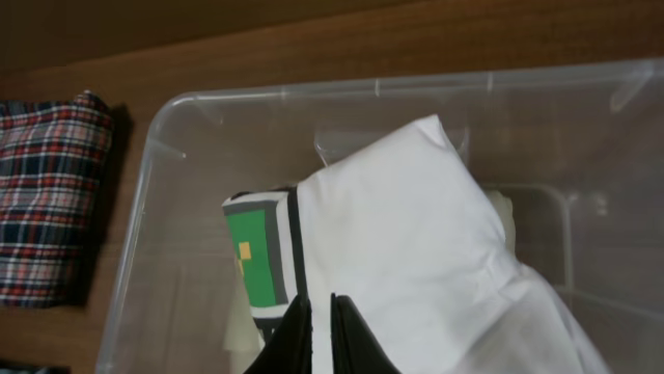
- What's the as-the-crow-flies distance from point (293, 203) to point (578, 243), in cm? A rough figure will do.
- Roughly 21cm.
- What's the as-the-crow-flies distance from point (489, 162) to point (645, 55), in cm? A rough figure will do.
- Roughly 16cm.
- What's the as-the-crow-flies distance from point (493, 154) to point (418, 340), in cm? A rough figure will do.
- Roughly 13cm.
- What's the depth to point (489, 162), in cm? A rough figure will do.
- Roughly 23cm.
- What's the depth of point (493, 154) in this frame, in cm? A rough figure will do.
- Roughly 22cm.
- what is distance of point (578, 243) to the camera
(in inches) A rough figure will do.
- Roughly 9in.
